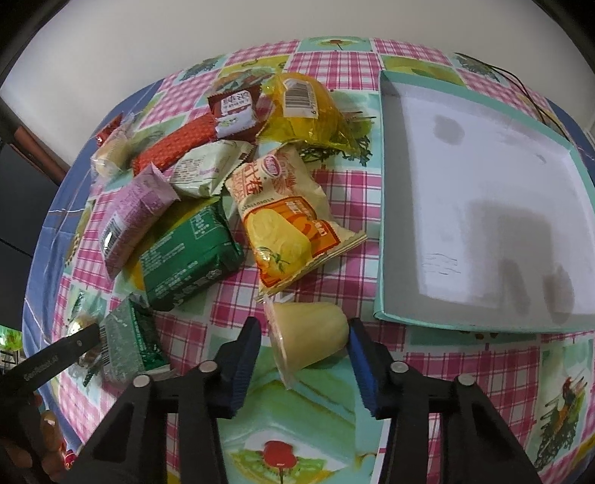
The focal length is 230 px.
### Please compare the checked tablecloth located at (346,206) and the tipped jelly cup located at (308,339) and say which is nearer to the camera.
tipped jelly cup

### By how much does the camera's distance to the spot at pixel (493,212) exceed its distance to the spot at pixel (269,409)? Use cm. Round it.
2

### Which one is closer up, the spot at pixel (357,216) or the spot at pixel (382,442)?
spot at pixel (382,442)

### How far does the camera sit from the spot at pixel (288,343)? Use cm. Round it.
9

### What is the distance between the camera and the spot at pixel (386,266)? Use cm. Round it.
13

